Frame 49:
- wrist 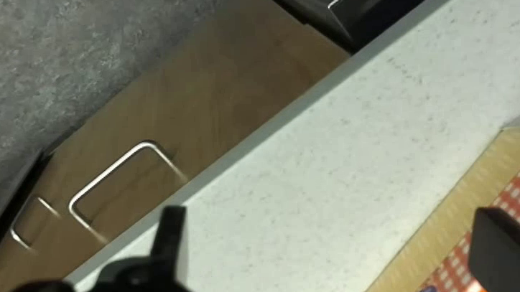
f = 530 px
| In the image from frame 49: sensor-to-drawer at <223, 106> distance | 0.499 m |
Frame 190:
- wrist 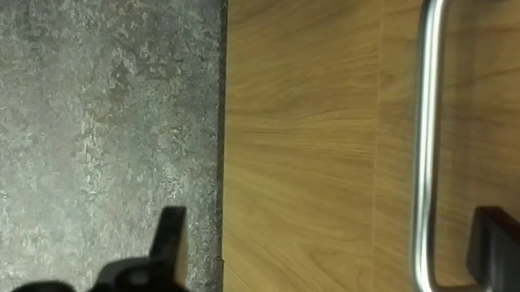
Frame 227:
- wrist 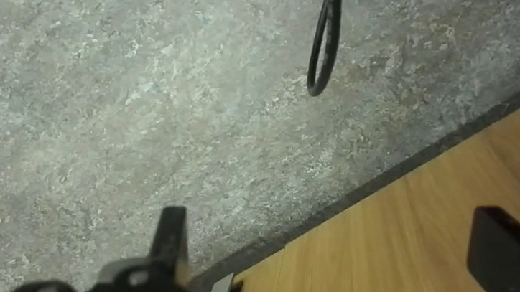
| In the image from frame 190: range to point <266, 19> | 0.690 m |
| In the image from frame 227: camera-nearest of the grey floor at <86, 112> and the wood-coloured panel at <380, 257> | the wood-coloured panel |
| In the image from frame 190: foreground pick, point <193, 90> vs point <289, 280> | point <289, 280> |
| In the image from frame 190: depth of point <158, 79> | 0.899 m |
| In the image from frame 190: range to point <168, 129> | 0.909 m |
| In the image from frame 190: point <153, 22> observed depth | 0.890 m |
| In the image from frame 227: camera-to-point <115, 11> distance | 0.926 m |
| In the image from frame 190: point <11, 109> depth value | 0.818 m |
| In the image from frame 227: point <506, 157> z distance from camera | 0.702 m |
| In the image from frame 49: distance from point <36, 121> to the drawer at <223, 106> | 0.867 m |
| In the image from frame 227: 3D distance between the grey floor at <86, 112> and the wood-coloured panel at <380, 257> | 0.616 m |
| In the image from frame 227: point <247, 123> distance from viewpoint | 0.976 m |
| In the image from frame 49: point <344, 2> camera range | 0.394 m |
